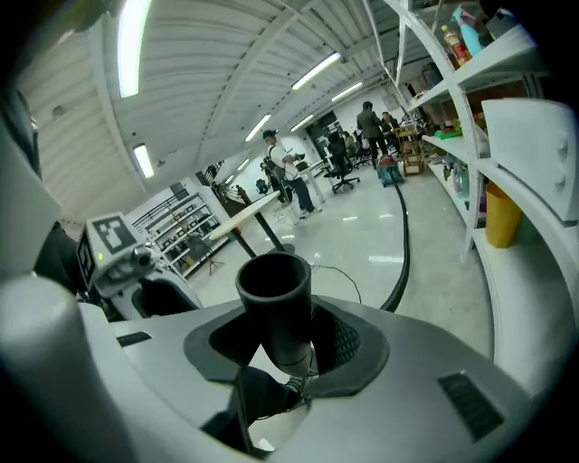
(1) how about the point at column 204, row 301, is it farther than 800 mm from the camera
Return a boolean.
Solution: true
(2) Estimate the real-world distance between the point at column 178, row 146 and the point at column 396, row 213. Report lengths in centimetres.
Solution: Around 439.1 cm.
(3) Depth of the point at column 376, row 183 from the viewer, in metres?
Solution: Close to 2.325 m.
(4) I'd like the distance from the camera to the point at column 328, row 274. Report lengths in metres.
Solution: Depth: 1.192 m.
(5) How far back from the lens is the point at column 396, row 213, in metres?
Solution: Estimated at 1.341 m.
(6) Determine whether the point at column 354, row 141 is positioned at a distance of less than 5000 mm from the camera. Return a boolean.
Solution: true
